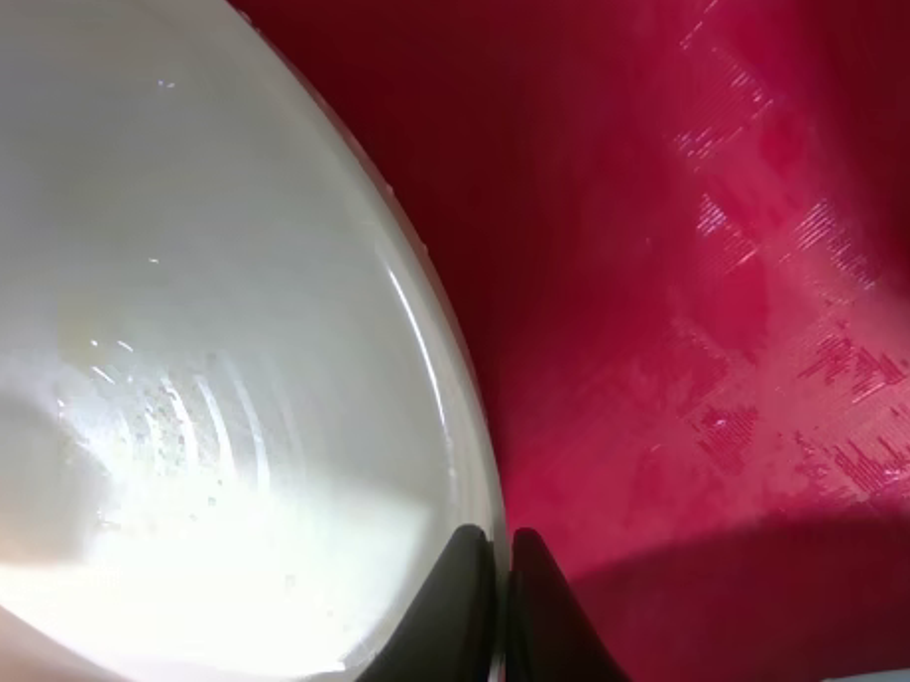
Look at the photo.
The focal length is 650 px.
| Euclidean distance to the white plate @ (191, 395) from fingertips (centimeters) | 6 |
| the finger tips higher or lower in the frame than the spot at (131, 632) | higher |
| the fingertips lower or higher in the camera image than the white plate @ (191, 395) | lower |
